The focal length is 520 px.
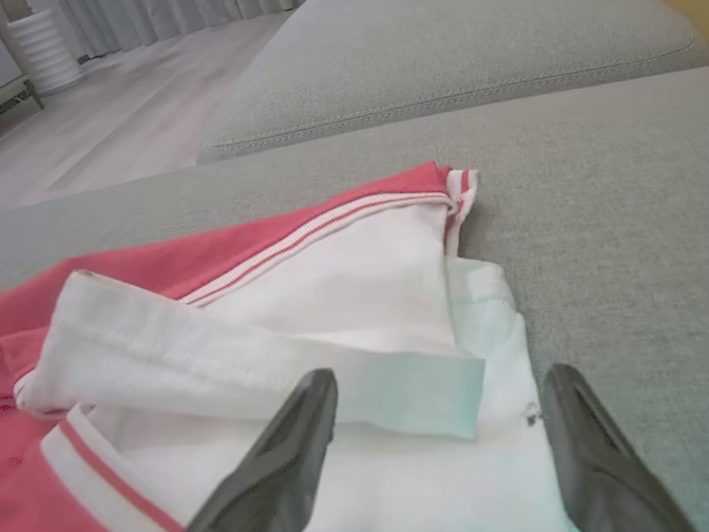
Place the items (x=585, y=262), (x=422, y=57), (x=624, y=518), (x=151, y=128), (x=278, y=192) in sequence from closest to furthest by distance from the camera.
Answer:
(x=624, y=518) < (x=585, y=262) < (x=278, y=192) < (x=422, y=57) < (x=151, y=128)

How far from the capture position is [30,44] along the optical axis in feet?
9.890

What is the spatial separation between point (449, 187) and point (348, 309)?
0.264ft

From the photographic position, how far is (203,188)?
0.340 meters

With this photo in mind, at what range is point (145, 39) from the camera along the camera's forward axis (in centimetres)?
372.9

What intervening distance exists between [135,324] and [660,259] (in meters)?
0.170

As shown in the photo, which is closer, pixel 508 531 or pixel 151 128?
pixel 508 531

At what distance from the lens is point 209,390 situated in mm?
145

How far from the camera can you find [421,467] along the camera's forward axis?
0.125 metres

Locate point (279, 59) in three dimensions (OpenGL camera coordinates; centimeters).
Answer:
(-8.6, 24.2, -67.8)

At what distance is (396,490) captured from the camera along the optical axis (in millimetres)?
121

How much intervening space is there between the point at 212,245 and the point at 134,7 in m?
3.966

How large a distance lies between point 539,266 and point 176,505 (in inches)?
5.42

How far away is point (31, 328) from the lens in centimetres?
21.5

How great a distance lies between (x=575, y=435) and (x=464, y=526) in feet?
0.137

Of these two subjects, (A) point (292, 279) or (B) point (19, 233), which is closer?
(A) point (292, 279)

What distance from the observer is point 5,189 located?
1908 millimetres

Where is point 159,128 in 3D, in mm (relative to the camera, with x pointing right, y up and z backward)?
(-662, 466, -2000)

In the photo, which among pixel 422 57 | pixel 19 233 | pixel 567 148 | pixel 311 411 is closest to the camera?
pixel 311 411

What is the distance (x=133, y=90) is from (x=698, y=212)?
281.7 centimetres

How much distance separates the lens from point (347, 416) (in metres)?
0.132

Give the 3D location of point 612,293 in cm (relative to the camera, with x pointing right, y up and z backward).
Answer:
(8.5, -0.8, -16.2)

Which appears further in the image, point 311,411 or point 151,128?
point 151,128
